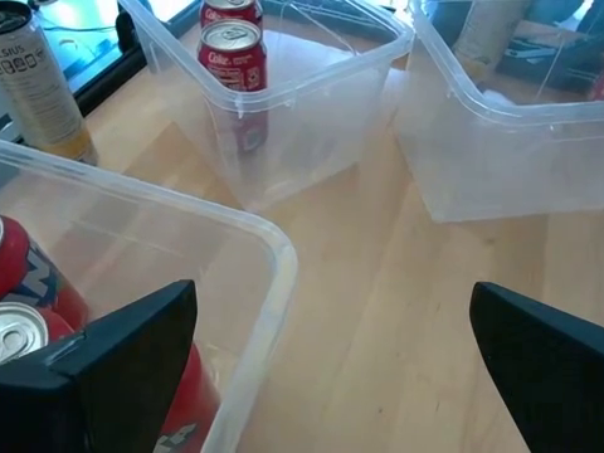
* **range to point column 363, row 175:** 44.2 cm
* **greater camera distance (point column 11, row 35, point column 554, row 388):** point column 11, row 35
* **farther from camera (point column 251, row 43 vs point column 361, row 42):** point column 361, row 42
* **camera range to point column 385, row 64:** 33.6 cm
